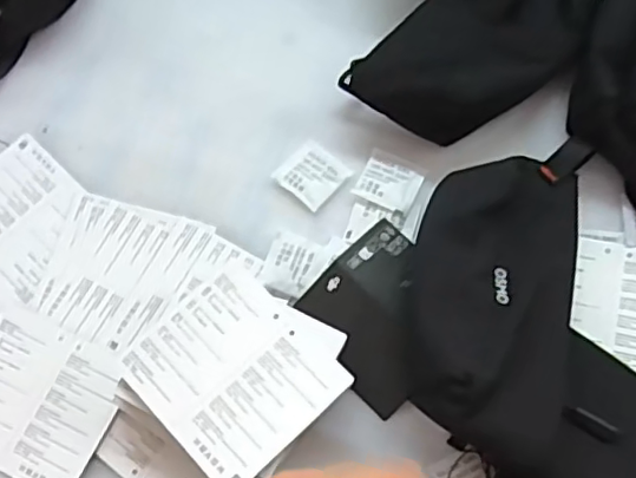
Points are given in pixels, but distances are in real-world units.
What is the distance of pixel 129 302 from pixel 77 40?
0.729 feet

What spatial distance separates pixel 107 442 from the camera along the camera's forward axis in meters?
0.404

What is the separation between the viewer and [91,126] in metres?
0.502

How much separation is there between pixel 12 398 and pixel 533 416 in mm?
308

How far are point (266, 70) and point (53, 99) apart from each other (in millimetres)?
156

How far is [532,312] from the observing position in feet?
1.272

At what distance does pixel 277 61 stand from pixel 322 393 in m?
0.265

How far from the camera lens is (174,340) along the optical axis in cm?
38.2

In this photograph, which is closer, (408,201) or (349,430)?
(349,430)

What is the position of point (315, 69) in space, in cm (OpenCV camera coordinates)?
(-0.2, -12.2, 51.4)

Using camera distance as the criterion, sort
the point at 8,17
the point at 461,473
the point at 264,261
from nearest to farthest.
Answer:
the point at 461,473, the point at 264,261, the point at 8,17

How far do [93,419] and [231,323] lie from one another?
10.8cm

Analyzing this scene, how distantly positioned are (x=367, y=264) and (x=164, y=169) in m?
0.160

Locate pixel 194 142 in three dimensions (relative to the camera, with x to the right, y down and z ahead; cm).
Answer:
(-8.7, -6.7, 49.3)

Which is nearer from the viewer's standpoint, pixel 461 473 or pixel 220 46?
pixel 461 473

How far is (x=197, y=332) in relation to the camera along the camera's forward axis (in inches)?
15.11

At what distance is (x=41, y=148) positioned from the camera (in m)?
0.491

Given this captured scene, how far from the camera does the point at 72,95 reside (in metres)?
0.515

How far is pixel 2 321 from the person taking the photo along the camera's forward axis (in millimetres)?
439

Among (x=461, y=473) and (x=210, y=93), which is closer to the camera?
(x=461, y=473)

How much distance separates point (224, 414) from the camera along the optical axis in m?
0.365

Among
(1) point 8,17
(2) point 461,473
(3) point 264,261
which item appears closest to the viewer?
(2) point 461,473

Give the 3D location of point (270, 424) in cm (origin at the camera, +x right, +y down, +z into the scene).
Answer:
(-2.5, 9.8, 35.9)
